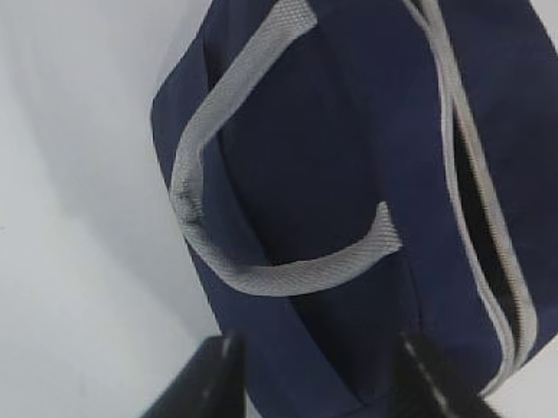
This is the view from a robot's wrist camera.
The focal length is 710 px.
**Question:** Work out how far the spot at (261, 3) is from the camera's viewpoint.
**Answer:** About 31.5 cm.

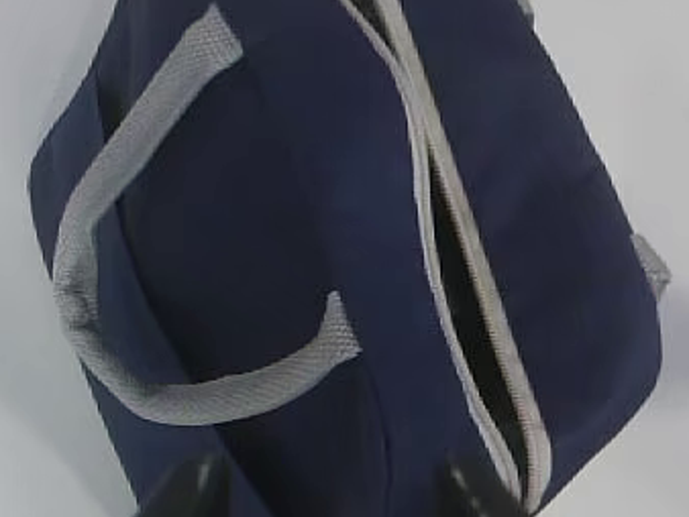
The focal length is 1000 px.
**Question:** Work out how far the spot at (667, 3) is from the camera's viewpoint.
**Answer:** About 72.7 cm.

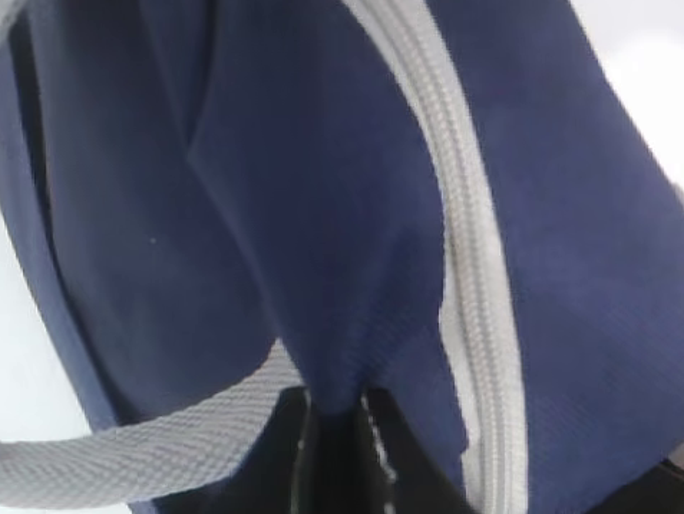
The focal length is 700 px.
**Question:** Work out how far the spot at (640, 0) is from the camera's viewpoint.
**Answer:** About 42.4 cm.

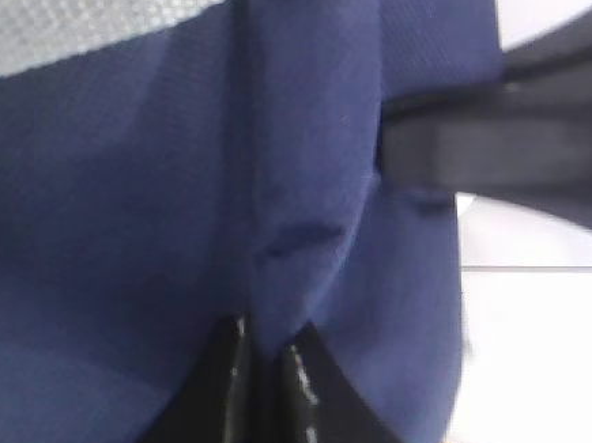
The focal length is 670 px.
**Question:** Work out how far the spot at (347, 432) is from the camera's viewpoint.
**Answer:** About 8.2 cm.

